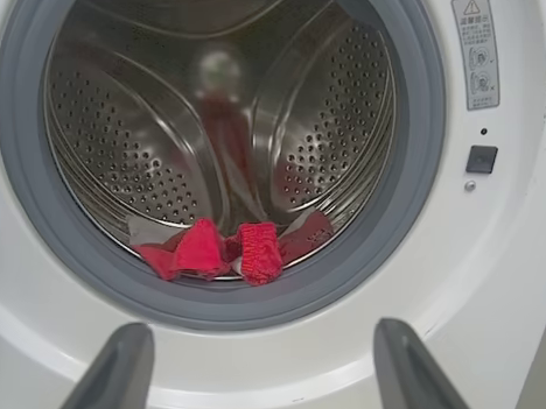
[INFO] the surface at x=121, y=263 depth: 482 millimetres
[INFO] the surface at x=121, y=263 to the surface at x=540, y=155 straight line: 339 millimetres
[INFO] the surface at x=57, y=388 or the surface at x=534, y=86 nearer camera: the surface at x=534, y=86
